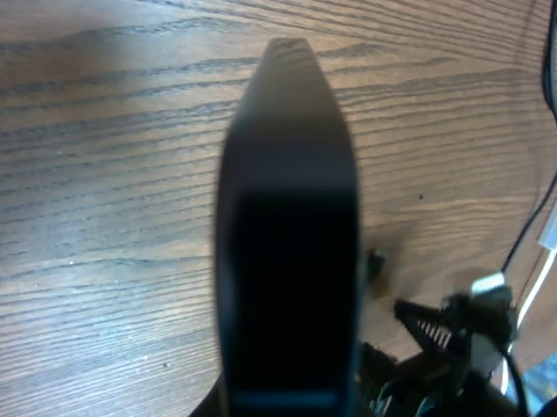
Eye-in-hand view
> Out of the spot at [449, 253] and the phone located at [289, 220], which is closer in?
phone located at [289, 220]
> Which object lies further away from the lens, the spot at [88, 58] or the spot at [427, 126]?
spot at [427, 126]
> Quick one: depth of the spot at [74, 105]? (Unit: centimeters) Number only.
16.8
> camera distance: the spot at [13, 273] less than the spot at [414, 150]?
Yes.
